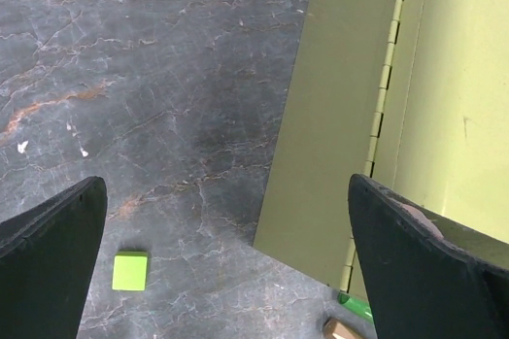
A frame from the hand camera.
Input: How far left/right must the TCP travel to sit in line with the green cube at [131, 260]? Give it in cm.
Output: 7.2 cm to the left
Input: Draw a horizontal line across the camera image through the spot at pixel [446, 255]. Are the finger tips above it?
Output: yes
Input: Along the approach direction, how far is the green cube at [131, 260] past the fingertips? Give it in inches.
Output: 1.8 in
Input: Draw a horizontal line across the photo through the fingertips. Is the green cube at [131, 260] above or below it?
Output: below
